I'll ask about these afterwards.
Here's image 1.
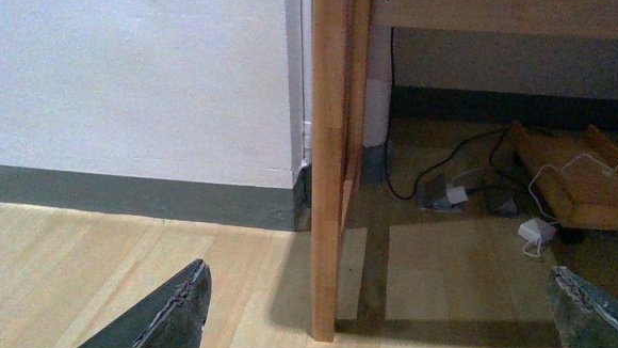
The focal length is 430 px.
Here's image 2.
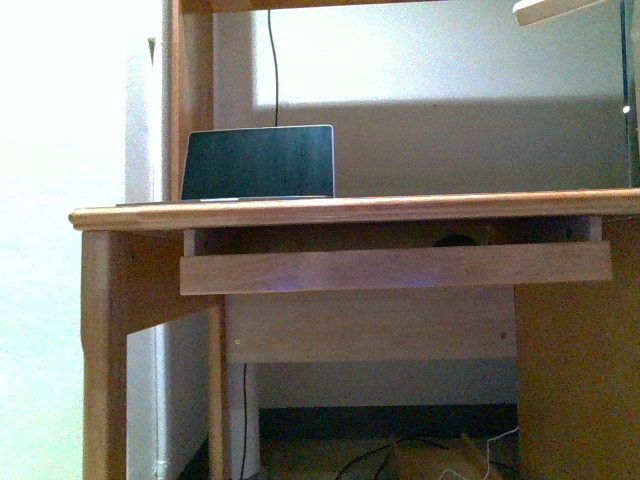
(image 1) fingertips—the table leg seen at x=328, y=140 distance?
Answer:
400 millimeters
